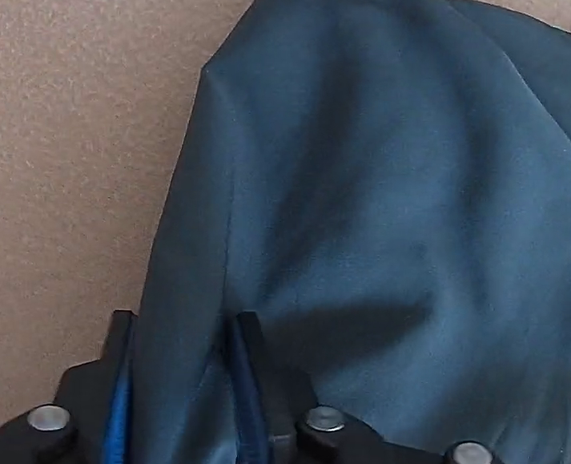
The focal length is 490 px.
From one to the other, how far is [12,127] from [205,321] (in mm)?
83

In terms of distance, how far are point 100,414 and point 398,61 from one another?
0.380ft

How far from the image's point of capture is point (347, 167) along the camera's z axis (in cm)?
12.8

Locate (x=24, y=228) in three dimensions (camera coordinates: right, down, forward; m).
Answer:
(-0.073, 0.000, 0.125)

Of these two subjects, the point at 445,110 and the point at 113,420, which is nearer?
the point at 113,420

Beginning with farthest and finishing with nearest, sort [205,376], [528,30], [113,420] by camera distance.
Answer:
[528,30], [205,376], [113,420]

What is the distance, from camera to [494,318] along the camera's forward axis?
13.2 cm

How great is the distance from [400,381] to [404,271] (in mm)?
29

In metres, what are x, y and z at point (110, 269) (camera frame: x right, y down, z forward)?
(-0.047, 0.011, 0.127)

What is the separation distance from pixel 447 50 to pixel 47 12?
0.125 metres

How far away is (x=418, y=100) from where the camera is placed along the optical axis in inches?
5.18

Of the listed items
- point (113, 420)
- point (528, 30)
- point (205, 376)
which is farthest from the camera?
point (528, 30)

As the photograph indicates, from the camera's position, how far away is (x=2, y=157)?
12.6 cm

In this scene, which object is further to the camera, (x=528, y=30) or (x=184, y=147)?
(x=528, y=30)

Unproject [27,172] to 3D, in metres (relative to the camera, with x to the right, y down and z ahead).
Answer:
(-0.074, -0.017, 0.127)

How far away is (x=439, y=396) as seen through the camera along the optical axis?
0.129m

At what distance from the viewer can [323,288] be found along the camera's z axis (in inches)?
4.97

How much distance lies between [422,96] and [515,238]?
1.90 inches

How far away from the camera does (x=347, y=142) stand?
129 mm

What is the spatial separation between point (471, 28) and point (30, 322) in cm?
15.5

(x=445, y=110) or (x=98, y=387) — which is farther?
(x=445, y=110)

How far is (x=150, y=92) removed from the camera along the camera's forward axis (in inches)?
5.24

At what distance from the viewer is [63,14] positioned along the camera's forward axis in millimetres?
133
